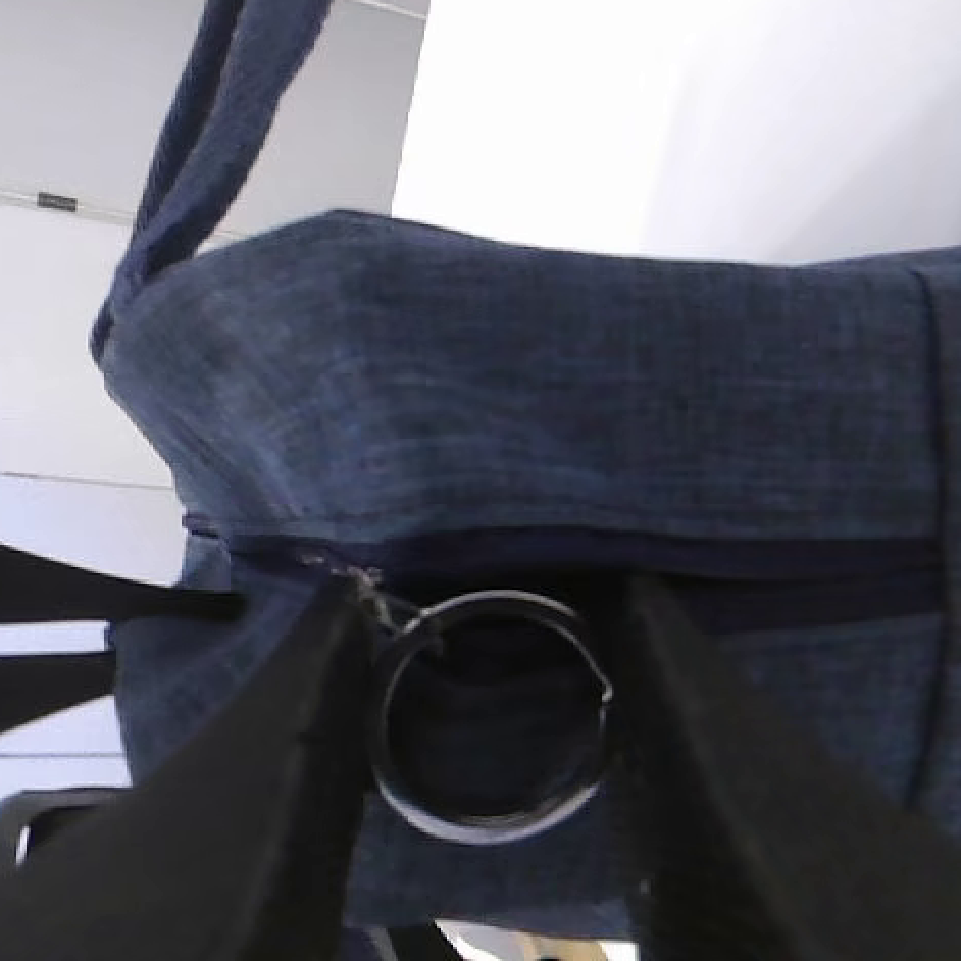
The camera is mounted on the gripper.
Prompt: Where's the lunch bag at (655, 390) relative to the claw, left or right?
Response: right

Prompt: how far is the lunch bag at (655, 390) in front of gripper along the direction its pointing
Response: around 2 centimeters

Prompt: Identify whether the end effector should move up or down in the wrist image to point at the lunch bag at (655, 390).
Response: up

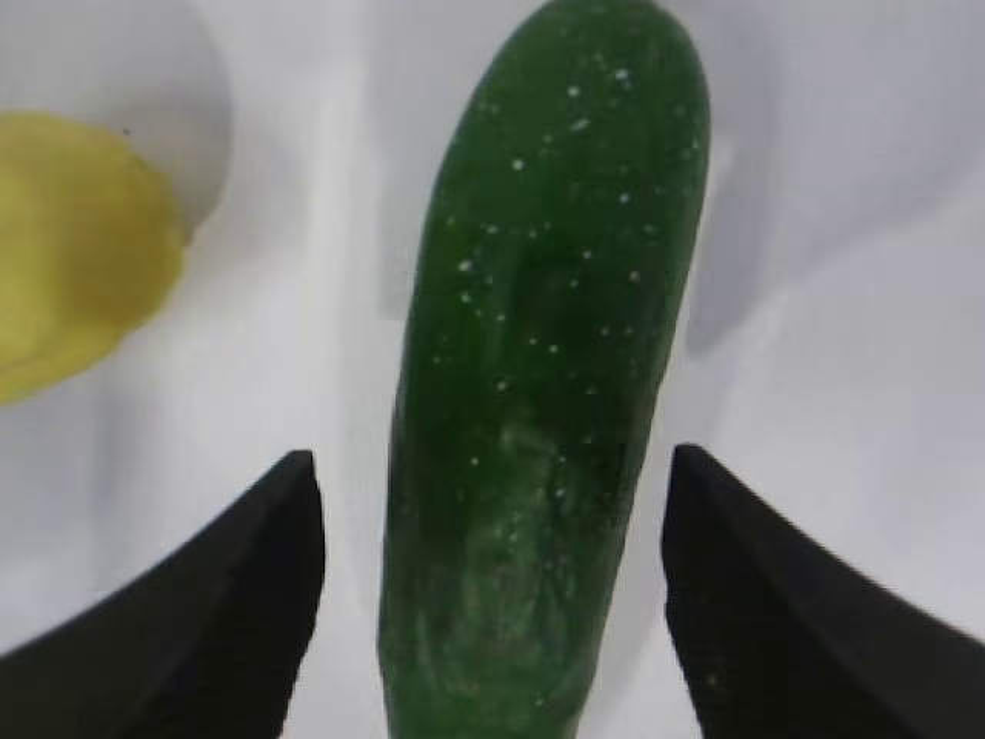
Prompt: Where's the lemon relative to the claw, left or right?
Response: left

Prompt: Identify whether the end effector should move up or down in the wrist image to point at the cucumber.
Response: up

